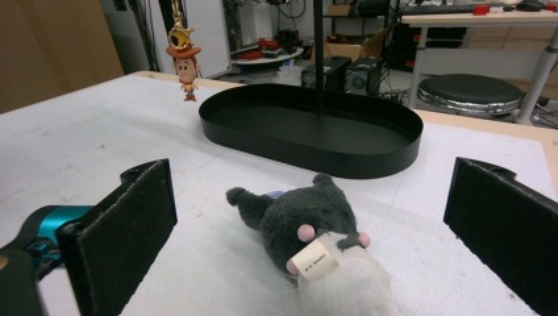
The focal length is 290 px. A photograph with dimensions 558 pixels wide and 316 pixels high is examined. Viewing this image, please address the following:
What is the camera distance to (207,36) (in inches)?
95.88

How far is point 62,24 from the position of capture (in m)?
1.301

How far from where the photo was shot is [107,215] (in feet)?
0.200

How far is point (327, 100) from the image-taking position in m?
0.425

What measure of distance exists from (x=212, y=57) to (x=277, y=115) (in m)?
2.334

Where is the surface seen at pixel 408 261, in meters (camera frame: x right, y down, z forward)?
(0.094, 0.074, 0.204)

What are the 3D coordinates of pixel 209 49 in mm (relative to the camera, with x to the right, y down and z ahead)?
(-594, -959, 2495)

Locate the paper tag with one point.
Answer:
(315, 260)

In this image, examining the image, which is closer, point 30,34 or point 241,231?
point 241,231

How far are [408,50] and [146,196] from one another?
2.962 metres

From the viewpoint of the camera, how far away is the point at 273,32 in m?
3.193

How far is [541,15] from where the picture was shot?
1.121 m

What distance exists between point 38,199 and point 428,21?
1.436 metres

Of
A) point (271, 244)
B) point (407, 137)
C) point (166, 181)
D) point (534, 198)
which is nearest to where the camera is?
point (534, 198)

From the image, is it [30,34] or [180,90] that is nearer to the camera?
[180,90]

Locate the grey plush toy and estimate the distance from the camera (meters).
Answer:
(299, 220), 0.173 meters

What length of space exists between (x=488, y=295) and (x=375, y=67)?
1.760m

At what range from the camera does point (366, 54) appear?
2.563 m

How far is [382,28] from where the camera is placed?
287.8cm
